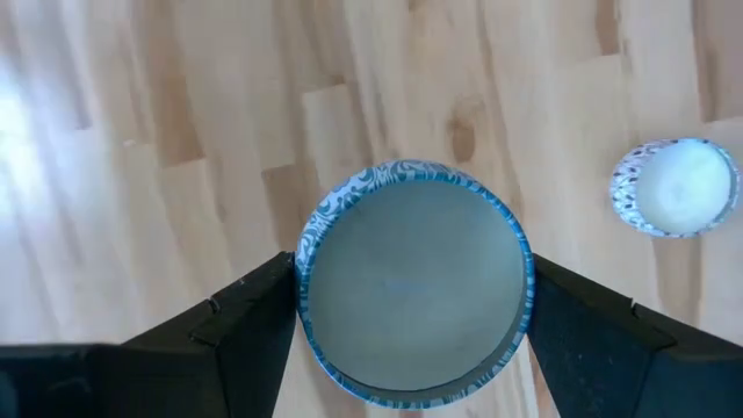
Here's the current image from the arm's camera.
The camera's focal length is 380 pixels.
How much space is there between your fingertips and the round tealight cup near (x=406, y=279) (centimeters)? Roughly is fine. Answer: Approx. 1 cm.
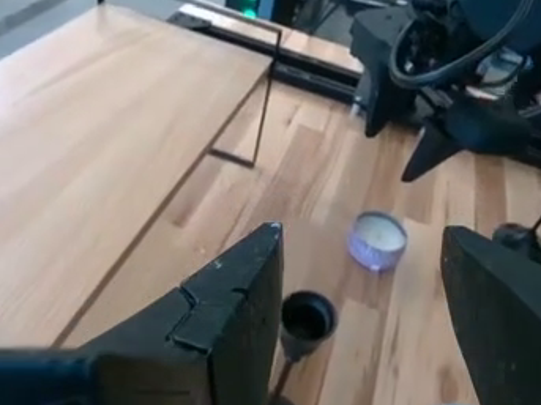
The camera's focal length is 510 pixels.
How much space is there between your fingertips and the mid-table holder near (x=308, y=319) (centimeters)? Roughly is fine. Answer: Approx. 19 cm.
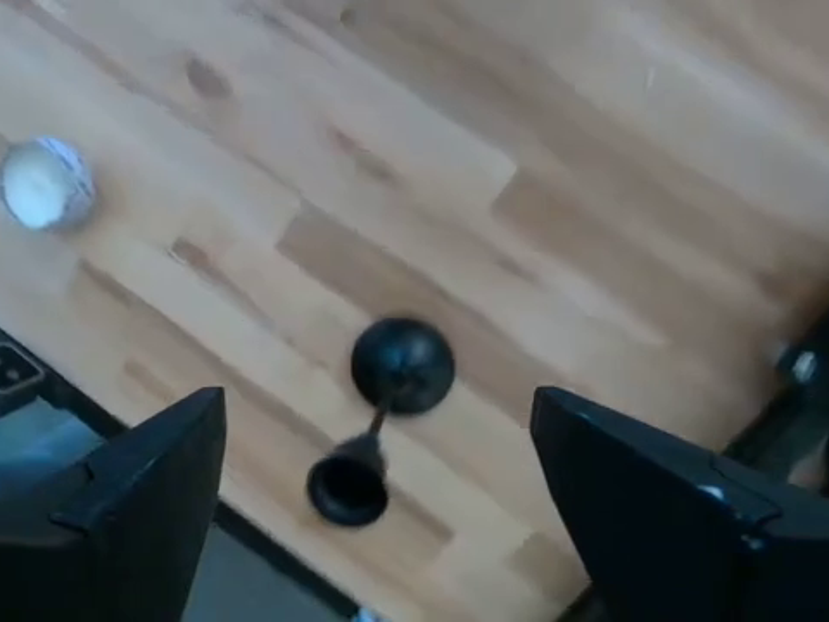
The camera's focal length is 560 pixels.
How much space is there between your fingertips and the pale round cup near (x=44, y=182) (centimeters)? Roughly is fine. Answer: Approx. 36 cm.
